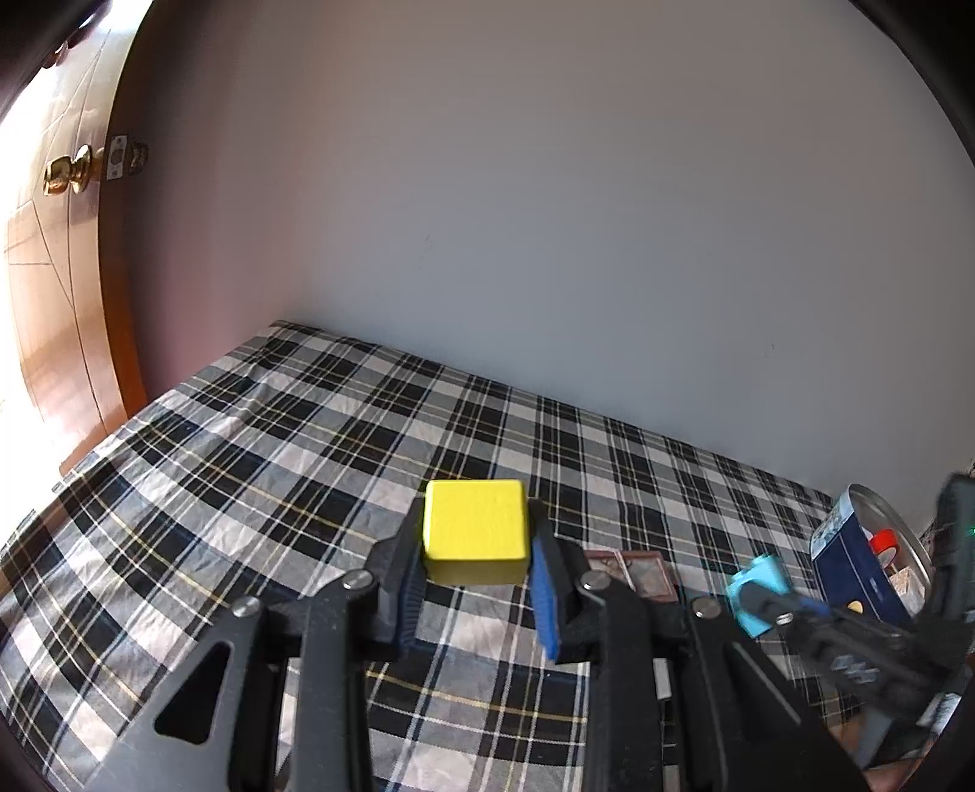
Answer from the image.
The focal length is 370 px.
Query: Tell me how wide the yellow block is. (Unit: metres) Just the number.
Result: 0.029
Query: What's the depth of the plaid bedcover in this frame (metres)? Just the number.
Result: 0.196
